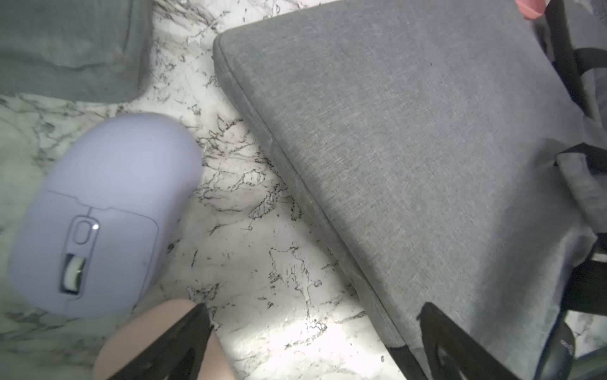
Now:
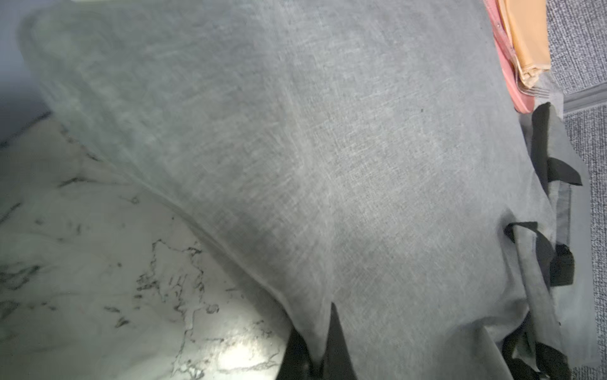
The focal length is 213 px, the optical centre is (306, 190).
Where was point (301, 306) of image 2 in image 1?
moved
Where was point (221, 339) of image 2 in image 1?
[329, 302]
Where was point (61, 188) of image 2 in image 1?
[211, 235]
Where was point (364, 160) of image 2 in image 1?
[391, 142]
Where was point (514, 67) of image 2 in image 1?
out of view
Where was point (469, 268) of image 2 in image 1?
[511, 192]
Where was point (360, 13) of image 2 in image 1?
[352, 30]
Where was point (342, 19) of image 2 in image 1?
[341, 44]
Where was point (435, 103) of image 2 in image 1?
[436, 65]
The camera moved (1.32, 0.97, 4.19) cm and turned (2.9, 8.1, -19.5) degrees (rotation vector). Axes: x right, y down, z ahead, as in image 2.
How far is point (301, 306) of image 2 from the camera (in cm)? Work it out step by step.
Same point in image 1: it moved, so can't triangulate
Depth ≈ 8.7 cm
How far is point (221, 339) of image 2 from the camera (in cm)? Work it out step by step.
Same point in image 1: (329, 302)
Lens distortion: small, but non-square pixels can throw off triangulation
Depth ≈ 11.5 cm
